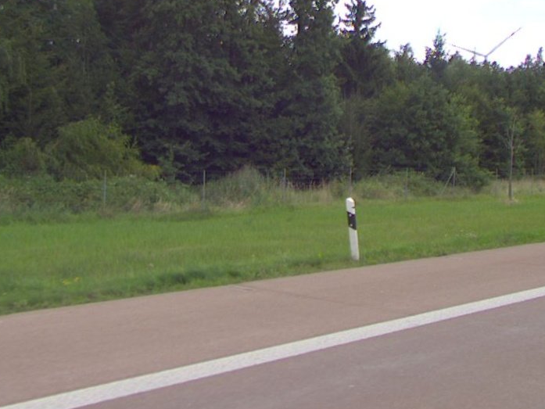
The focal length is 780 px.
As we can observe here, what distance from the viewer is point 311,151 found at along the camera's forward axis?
169 ft

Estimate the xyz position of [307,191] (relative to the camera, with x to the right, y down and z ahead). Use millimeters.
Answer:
(2024, -742, 45767)

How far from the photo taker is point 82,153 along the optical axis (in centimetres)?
3911

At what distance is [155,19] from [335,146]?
14.0 meters

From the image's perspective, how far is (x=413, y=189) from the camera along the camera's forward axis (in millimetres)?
50855

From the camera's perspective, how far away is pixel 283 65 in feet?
169

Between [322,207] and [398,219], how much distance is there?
289 inches

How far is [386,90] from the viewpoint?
212ft

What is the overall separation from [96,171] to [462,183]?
92.2 ft

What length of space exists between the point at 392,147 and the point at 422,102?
375 centimetres

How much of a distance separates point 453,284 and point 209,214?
22.6m

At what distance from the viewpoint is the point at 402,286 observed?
9786 mm

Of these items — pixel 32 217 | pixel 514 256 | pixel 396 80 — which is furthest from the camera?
pixel 396 80

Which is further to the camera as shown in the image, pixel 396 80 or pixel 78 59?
pixel 396 80

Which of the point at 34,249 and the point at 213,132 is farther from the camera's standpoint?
the point at 213,132

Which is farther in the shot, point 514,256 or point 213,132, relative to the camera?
point 213,132

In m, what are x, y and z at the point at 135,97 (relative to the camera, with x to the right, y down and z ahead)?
(-8.41, -6.35, 46.93)

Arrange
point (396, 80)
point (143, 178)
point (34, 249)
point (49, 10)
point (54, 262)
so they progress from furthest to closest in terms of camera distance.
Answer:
point (396, 80), point (49, 10), point (143, 178), point (34, 249), point (54, 262)

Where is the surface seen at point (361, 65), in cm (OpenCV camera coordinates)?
(720, -1091, 6358)

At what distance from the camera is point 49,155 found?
37900mm

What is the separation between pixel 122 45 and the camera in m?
58.8

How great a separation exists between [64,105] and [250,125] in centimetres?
1187

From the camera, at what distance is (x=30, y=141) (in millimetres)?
37483
